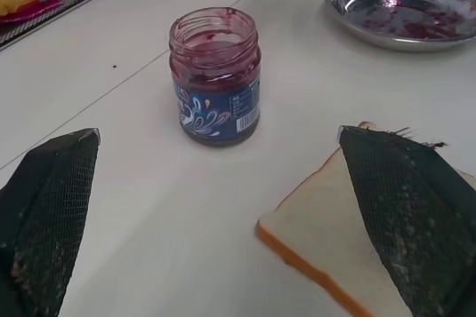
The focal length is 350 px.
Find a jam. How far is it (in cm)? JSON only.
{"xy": [213, 42], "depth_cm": 22.2}
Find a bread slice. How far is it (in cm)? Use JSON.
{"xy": [317, 231], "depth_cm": 19.4}
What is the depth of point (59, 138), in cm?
8.8
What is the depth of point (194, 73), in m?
0.208
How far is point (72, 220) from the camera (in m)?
0.080
